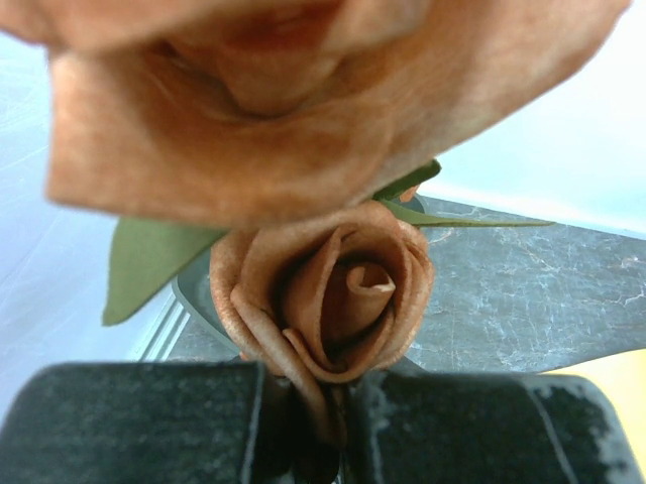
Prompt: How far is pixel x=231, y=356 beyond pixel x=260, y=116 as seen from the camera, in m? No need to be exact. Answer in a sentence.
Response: That's about 0.46 meters.

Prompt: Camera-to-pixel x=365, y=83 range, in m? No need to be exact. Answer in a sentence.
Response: It's 0.07 meters away.

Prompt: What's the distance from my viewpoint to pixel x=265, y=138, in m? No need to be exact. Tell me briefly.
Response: Estimated at 0.07 meters.

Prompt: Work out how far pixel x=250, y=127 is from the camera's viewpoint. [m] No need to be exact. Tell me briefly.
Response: Roughly 0.07 meters from the viewpoint.

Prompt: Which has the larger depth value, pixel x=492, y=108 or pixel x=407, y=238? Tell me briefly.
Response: Pixel x=407, y=238, I'd say.

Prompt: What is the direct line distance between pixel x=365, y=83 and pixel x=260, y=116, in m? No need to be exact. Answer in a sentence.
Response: It's about 0.02 meters.

